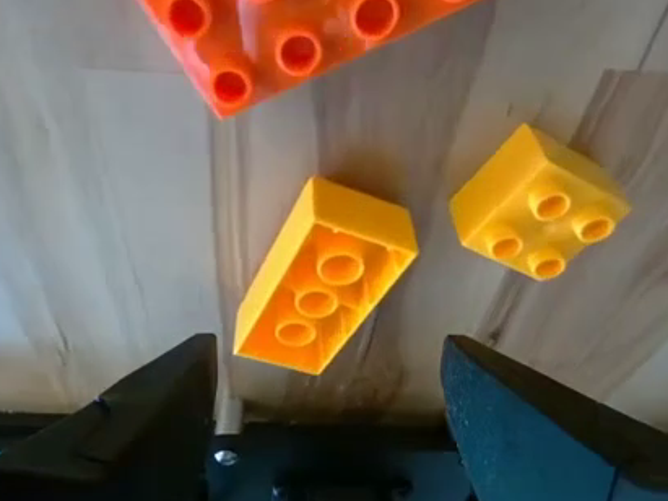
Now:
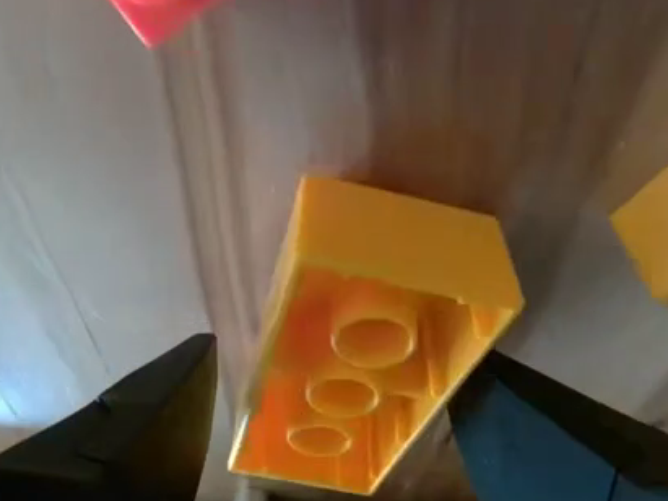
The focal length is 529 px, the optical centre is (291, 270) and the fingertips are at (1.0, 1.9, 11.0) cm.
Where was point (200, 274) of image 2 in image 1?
[215, 234]
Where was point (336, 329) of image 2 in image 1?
[321, 261]
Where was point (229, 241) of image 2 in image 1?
[235, 213]
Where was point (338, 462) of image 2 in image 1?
[303, 350]
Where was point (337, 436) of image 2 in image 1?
[306, 331]
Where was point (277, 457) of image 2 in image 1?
[266, 346]
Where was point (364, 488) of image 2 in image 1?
[315, 368]
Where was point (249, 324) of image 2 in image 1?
[242, 265]
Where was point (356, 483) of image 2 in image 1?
[311, 364]
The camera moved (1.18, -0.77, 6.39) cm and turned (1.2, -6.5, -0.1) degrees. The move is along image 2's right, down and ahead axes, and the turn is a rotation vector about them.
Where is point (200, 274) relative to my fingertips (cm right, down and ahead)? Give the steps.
In image 1: (215, 234)
Lens distortion: small
Corrected for the turn = (215, 234) rotated by (-1.2, 6.5, 0.1) degrees = (276, 245)
Parallax in x = 276 - 200 = 76 px
Pixels from centre = 276 - 291 = -15 px
Depth = (focal length × move right - pixels from centre × move ahead) / parallax = (529 × 1.18 - (-15) × 6.39) / 76 = (624.22 - (-95.85)) / 76 = 720.07 / 76 = 9.5 cm
Right of the camera = (x - centre x) × depth / focal length = (200 - 291) × 9.5 / 529 = -1.6 cm
Down from the camera = (y - centre y) × depth / focal length = (274 - 270) × 9.5 / 529 = 0.1 cm
From the fingertips = (right, down, depth) - fingertips = (-1.6, 0.1, 9.5) - (1.0, 1.9, 11.0) = (-2.6, -1.8, -1.5) cm
Between the fingers? no
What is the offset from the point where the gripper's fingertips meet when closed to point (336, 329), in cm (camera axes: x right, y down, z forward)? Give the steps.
In image 1: (321, 261)
Lens distortion: small
Corrected for the turn = (321, 261) rotated by (-1.2, 6.5, 0.1) degrees = (382, 272)
Parallax in y = 272 - 329 = -57 px
Pixels from centre = 272 - 270 = 2 px
Depth = (focal length × move down - pixels from centre × move ahead) / parallax = (529 × (-0.77) - 2 × 6.39) / (-57) = (-407.33 - 12.78) / (-57) = -420.11 / (-57) = 7.4 cm
Right of the camera = (x - centre x) × depth / focal length = (336 - 291) × 7.4 / 529 = 0.6 cm
Down from the camera = (y - centre y) × depth / focal length = (329 - 270) × 7.4 / 529 = 0.8 cm
From the fingertips = (right, down, depth) - fingertips = (0.6, 0.8, 7.4) - (1.0, 1.9, 11.0) = (-0.4, -1.1, -3.6) cm
Between the fingers? no
